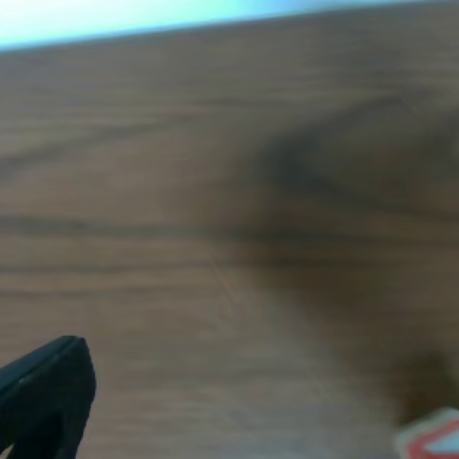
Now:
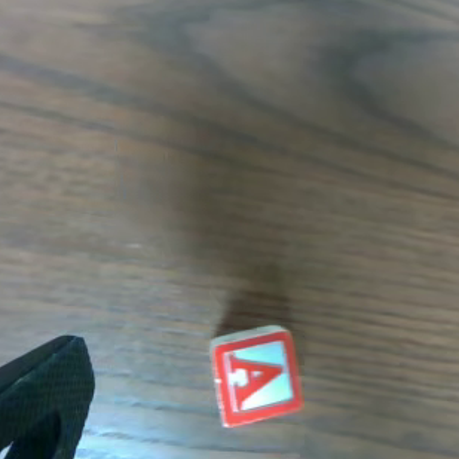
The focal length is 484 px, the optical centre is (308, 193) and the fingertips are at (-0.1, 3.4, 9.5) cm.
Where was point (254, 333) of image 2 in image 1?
[436, 424]
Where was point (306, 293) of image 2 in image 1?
out of view
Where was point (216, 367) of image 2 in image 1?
out of view
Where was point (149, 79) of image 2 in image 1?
[265, 211]
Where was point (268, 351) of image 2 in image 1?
[456, 439]
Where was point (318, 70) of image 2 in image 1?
[420, 159]
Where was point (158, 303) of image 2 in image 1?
[321, 413]
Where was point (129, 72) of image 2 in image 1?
[247, 210]
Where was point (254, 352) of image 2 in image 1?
[443, 443]
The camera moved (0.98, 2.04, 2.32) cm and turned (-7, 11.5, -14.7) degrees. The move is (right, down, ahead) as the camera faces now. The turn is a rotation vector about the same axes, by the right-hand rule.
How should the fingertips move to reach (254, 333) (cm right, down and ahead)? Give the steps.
Match in image 1: (436, 424)
Lens distortion: small
With the camera's turn undone = (436, 424) rotated by (7, -11.5, 14.7) degrees = (283, 363)
Disparity in y = 363 - 333 = 30 px
Pixels from centre = 363 - 193 = 170 px
Depth = (focal length * move down - pixels from centre * move ahead) / disparity = (484 * 2.04 - 170 * 2.32) / 30 = (987.36 - 394.4) / 30 = 592.96 / 30 = 19.8 cm
Right of the camera = (x - centre x) * depth / focal length = (254 - 308) * 19.8 / 484 = -2.2 cm
Down from the camera = (y - centre y) * depth / focal length = (333 - 193) * 19.8 / 484 = 5.7 cm
From the fingertips = (right, down, depth) - fingertips = (-2.2, 5.7, 19.8) - (-0.1, 3.4, 9.5) = (-2.1, 2.3, 10.3) cm
Would closing now pinch that exact spot? no
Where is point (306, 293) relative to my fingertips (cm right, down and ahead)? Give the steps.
Match in image 1: out of view, so can't triangulate
Estimated depth ≈ 22.0 cm
Right of the camera = (x - centre x) * depth / focal length = (306 - 308) * 22.0 / 484 = -0.1 cm
Down from the camera = (y - centre y) * depth / focal length = (293 - 193) * 22.0 / 484 = 4.5 cm
From the fingertips = (right, down, depth) - fingertips = (-0.1, 4.5, 22.0) - (-0.1, 3.4, 9.5) = (0.0, 1.1, 12.5) cm
Would closing now pinch that exact spot? no
